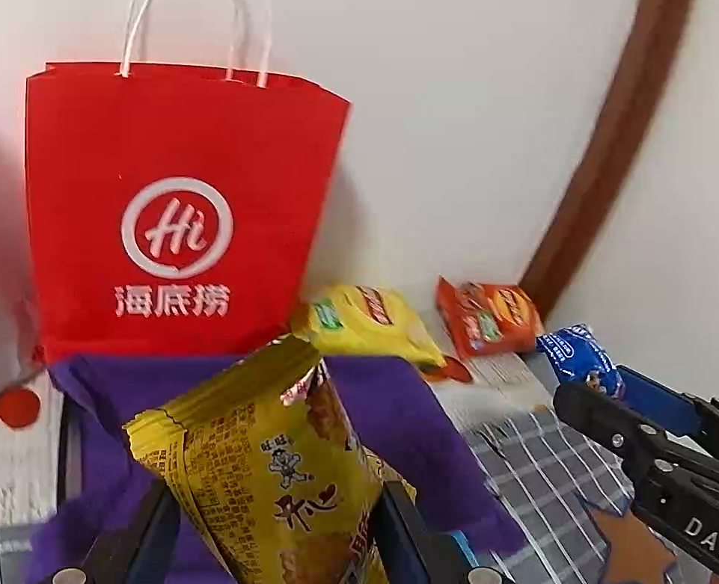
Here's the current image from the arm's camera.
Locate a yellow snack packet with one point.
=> (284, 498)
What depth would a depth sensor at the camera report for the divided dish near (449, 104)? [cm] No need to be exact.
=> divided dish not found
